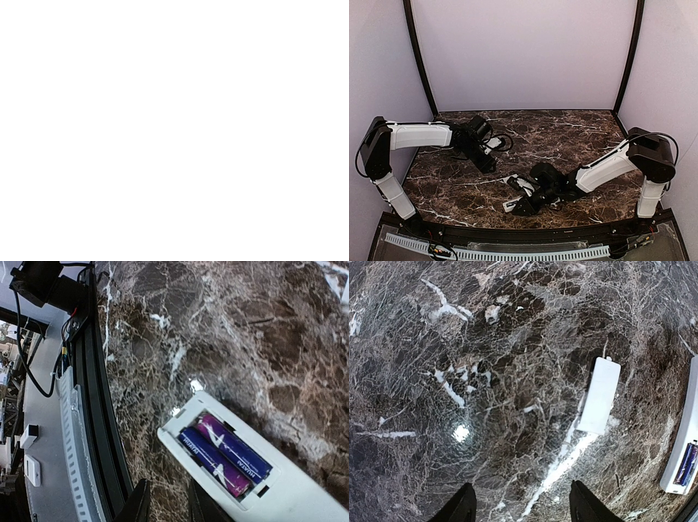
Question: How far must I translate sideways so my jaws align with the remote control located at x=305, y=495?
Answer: 2.2 inches to the right or so.

